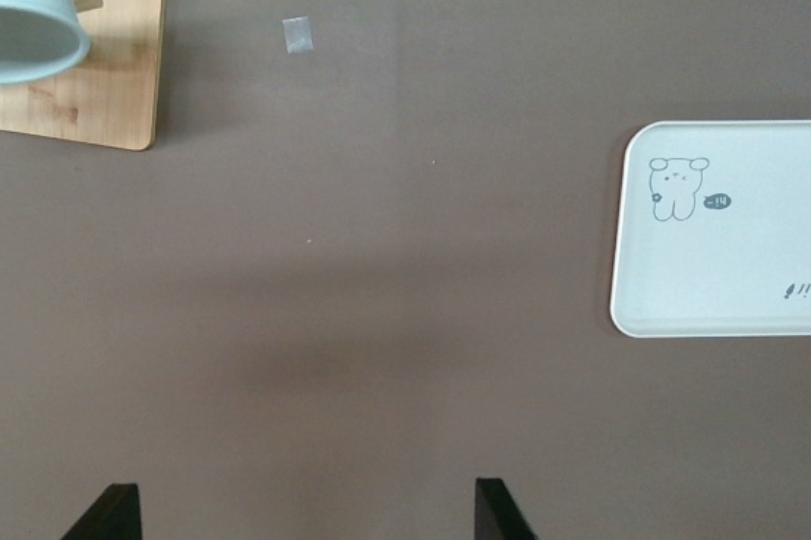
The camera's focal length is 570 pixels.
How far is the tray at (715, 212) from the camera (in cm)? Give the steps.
Physical size ≈ 22.1 cm
Edge pixels: (710, 122), (710, 335)
Size in pixels = 335 - 122 = 213 px
Distance = focal length × physical size / size in pixels = 570 × 22.1 / 213 = 59.1 cm
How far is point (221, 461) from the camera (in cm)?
62.6
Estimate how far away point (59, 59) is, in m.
0.322
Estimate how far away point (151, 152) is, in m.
0.550
